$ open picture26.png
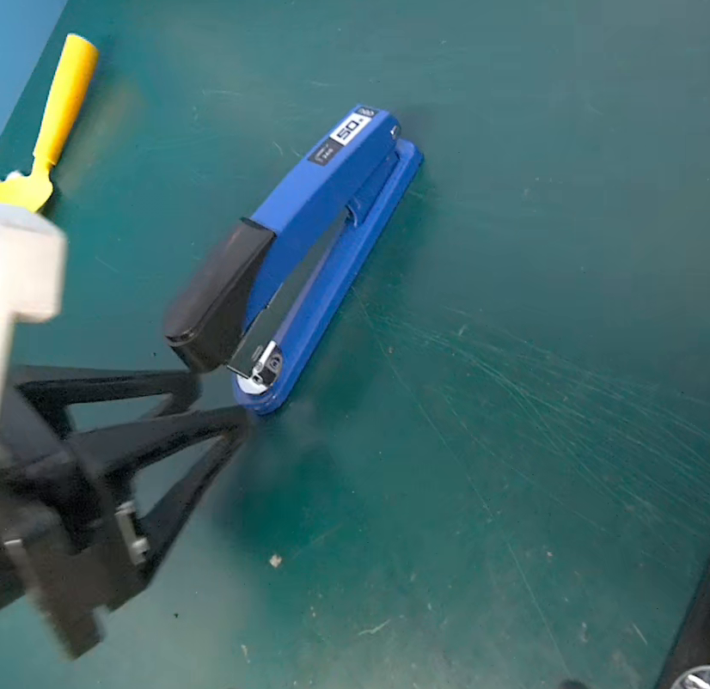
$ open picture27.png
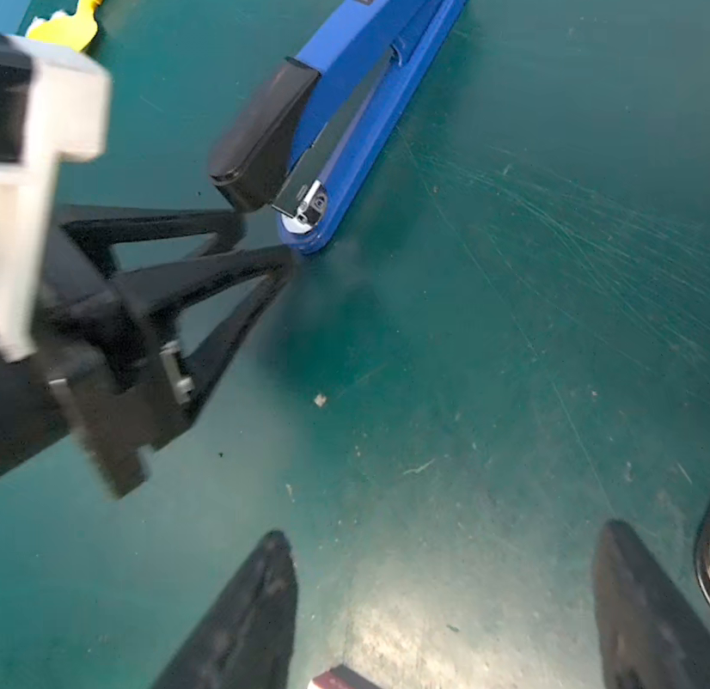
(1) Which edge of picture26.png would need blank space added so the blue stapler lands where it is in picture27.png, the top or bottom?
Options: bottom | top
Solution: bottom
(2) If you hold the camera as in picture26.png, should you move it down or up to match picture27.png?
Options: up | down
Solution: down
